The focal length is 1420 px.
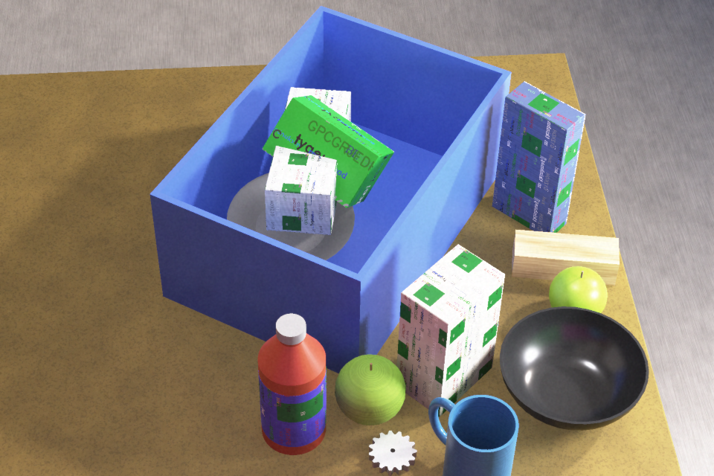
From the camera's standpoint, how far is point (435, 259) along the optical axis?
1692 millimetres

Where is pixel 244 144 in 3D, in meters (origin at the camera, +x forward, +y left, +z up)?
(1.699, 0.135, 0.112)

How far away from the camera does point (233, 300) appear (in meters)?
1.60

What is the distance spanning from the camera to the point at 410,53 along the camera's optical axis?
174.2 centimetres

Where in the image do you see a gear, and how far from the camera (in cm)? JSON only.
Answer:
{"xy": [392, 453], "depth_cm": 150.9}

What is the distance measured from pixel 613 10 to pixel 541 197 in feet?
4.80

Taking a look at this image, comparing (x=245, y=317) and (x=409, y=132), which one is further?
(x=409, y=132)

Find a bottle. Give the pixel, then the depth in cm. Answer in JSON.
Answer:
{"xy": [292, 388], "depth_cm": 143.2}

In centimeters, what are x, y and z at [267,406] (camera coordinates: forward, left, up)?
(147.2, 9.3, -17.5)

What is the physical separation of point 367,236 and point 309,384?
34.0cm

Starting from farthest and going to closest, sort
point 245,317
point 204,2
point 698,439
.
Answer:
1. point 204,2
2. point 698,439
3. point 245,317

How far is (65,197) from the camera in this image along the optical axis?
1776 millimetres

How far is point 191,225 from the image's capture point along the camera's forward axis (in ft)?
5.07

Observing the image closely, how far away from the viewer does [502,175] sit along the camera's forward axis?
1727mm

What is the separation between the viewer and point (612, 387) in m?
1.57

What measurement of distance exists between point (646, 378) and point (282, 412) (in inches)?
15.55

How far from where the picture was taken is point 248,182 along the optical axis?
1.75 m

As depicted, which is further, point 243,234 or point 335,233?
point 335,233

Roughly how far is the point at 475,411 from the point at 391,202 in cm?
38.8
